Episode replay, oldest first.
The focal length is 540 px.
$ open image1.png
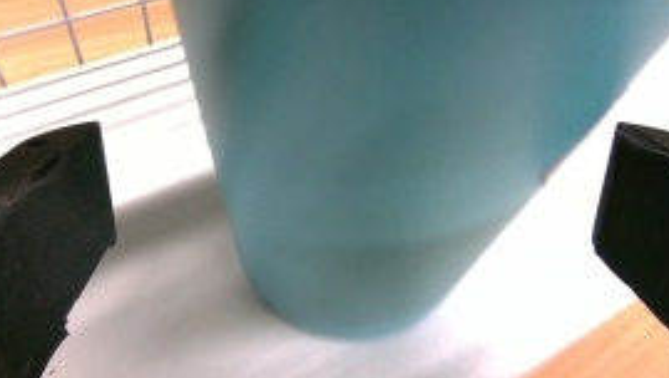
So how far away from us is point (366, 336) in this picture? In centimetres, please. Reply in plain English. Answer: The camera is separated from point (366, 336) by 14.6 centimetres.
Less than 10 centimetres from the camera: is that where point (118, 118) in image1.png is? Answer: no
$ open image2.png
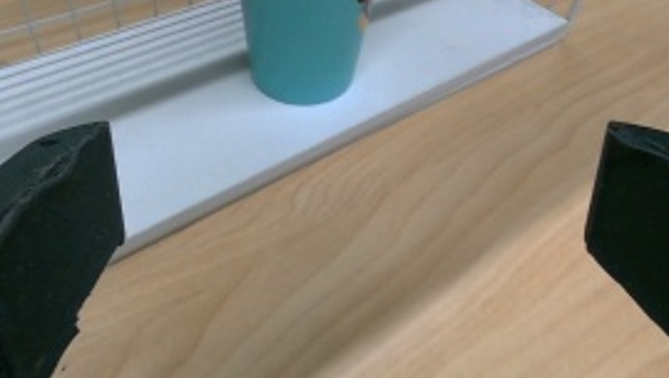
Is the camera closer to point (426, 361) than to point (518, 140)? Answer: yes
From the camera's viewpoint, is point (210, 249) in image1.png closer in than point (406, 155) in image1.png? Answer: no
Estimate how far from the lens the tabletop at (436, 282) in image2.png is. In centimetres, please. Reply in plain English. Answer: From where the picture was taken, the tabletop at (436, 282) in image2.png is about 25.3 centimetres away.
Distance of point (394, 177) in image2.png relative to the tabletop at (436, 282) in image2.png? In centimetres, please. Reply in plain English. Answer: Measured point to point, the tabletop at (436, 282) in image2.png and point (394, 177) in image2.png are 6.5 centimetres apart.
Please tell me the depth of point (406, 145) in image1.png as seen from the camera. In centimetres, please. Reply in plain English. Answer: Point (406, 145) in image1.png has a depth from the camera of 7.3 centimetres.
